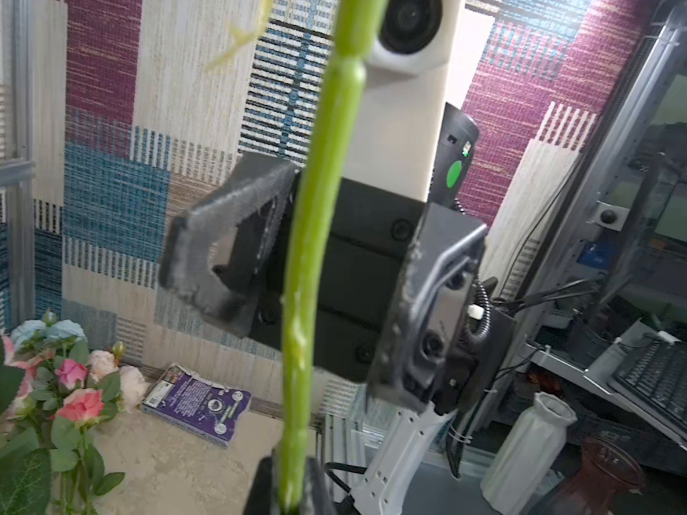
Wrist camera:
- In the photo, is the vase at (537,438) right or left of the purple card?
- Right.
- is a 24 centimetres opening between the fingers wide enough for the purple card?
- Yes.
